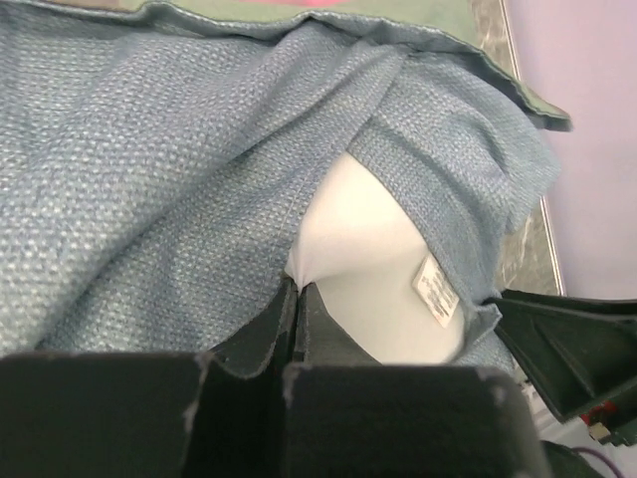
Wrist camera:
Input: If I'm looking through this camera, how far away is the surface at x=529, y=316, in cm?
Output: About 23.6cm
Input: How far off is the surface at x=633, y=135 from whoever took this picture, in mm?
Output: About 515mm
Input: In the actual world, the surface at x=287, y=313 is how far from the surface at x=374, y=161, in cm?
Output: About 11.8cm
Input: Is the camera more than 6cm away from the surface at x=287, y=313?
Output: Yes
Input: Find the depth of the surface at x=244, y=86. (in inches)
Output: About 6.3in
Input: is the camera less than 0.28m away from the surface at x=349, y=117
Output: Yes
